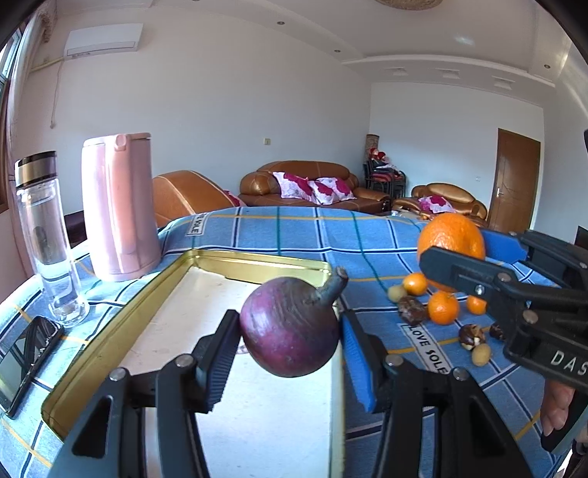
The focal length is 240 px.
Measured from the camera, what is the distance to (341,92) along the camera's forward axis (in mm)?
3503

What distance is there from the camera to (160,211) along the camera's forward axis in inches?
54.74

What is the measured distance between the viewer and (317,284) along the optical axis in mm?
302

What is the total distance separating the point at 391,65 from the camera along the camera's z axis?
9.730ft

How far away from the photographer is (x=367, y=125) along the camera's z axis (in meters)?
4.234

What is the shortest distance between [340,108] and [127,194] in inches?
163.05

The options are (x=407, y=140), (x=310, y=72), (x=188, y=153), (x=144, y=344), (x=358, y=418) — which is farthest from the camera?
(x=407, y=140)

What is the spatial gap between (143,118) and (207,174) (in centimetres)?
98.2

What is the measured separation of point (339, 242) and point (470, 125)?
4.403 metres

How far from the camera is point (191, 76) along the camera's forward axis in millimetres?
1902

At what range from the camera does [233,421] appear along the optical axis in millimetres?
131

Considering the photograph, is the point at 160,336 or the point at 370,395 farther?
the point at 160,336

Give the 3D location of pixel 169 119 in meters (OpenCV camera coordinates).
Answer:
(-1.249, -1.238, 1.937)

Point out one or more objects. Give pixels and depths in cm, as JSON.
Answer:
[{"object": "purple fruit", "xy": [290, 331], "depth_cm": 9.3}]

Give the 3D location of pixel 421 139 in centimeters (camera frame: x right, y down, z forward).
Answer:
(234.6, -187.5, 363.1)

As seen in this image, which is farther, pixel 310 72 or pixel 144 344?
pixel 310 72

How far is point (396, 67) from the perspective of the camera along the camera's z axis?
9.801 feet

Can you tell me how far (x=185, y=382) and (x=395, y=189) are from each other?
4.286 meters
